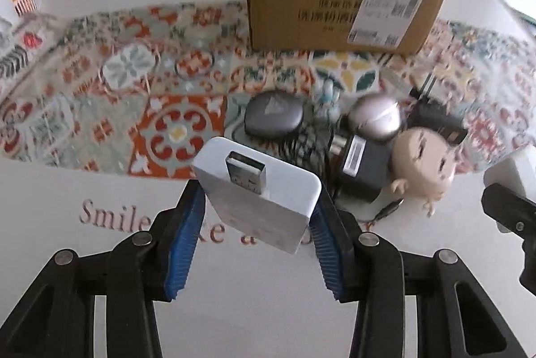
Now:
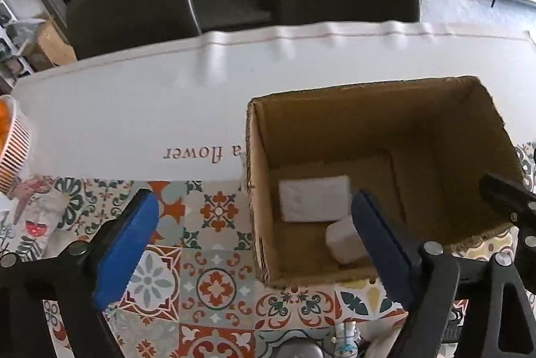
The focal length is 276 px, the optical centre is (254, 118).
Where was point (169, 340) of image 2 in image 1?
[133, 115]
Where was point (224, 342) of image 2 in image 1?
[192, 108]
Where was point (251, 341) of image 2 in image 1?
[223, 105]
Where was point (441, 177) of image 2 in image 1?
hidden
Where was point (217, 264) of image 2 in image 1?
[199, 46]
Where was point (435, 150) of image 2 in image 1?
out of view
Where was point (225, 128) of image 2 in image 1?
out of view
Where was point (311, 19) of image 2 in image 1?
out of view
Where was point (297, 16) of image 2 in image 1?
out of view
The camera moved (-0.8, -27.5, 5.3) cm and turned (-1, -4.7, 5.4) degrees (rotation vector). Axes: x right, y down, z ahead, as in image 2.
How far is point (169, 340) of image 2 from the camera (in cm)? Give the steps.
In image 1: (133, 115)
Lens distortion: too large to triangulate
Estimated depth ≈ 25.0 cm
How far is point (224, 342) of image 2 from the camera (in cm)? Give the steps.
In image 1: (192, 108)
Lens distortion: too large to triangulate
Estimated depth ≈ 24.6 cm
